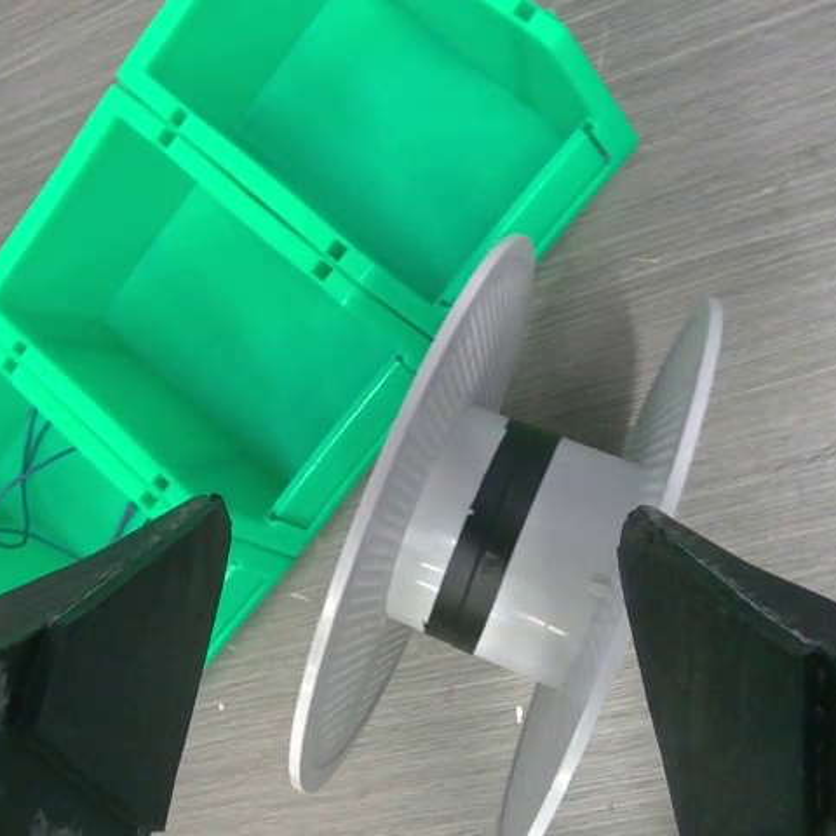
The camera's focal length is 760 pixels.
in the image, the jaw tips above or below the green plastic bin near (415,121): below
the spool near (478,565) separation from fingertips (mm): 77
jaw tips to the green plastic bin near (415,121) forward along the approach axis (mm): 265
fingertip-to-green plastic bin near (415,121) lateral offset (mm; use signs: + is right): -5
